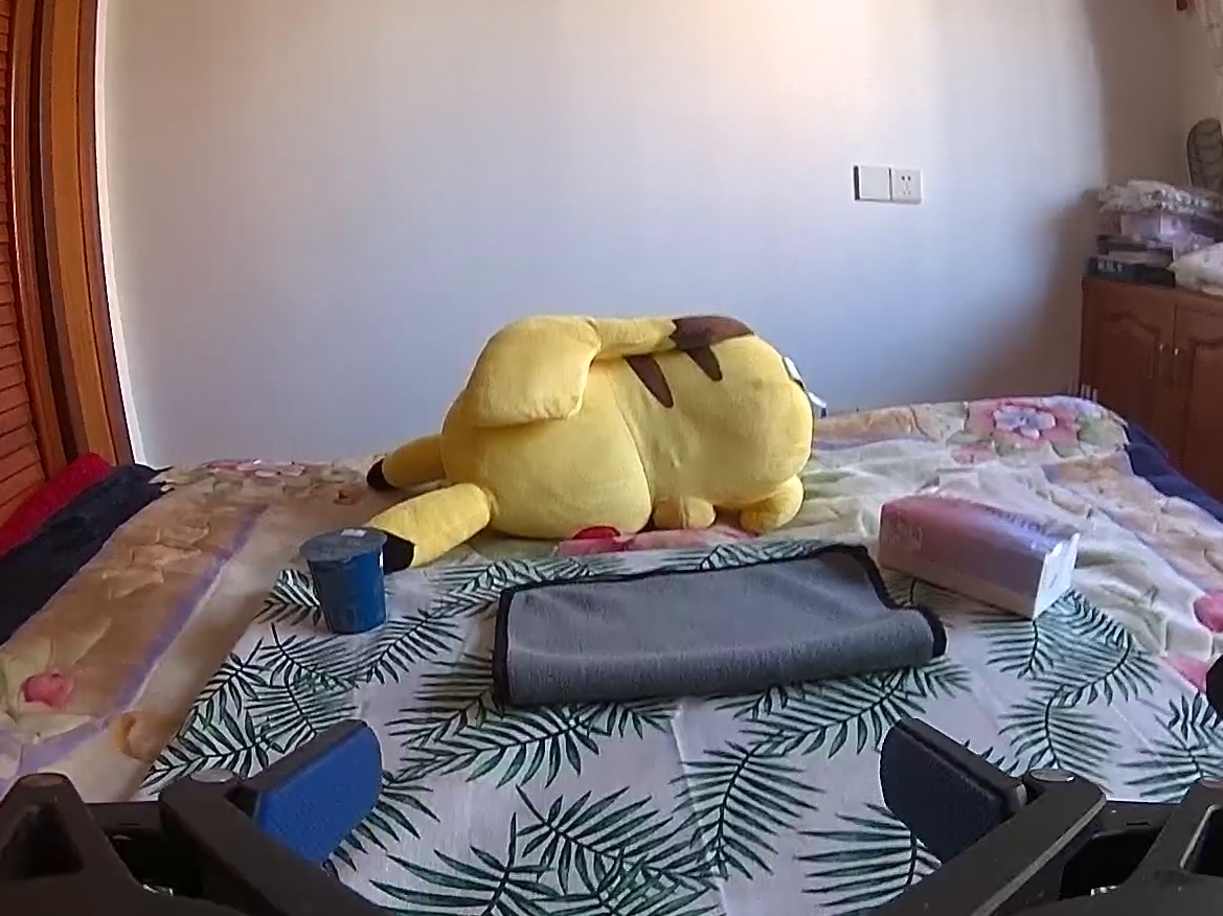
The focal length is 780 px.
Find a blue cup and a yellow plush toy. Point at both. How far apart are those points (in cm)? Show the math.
Blue cup: at (346, 560), depth ~ 54.8 cm
Yellow plush toy: at (579, 424), depth ~ 75.4 cm
Difference across the image ~ 20.5 cm
Depth difference = 75.4 - 54.8 = 20.6 cm
Straight-line distance = sqrt(difference across the image**2 + depth difference**2) = sqrt(20.5**2 + 20.6**2) = 29.1 cm
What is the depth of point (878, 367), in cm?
182.9
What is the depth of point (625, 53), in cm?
151.0
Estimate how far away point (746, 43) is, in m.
1.516
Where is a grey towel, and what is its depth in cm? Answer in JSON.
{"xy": [719, 632], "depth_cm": 54.2}
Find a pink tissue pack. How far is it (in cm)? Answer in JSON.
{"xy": [1009, 560], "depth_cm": 55.6}
